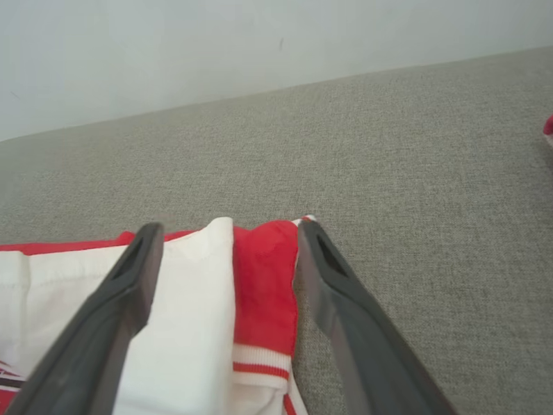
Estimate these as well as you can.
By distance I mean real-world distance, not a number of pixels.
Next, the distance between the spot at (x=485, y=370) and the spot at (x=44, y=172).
Roughly 39.0 centimeters.
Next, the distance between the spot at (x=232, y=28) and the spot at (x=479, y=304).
Roughly 46.8 centimeters.
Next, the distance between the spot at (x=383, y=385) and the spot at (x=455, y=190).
Roughly 15.9 centimeters.
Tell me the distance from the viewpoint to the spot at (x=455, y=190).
Somewhere near 19.6 centimeters.
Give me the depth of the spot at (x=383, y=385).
6.3 centimeters.
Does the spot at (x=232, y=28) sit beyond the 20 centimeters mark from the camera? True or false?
True.
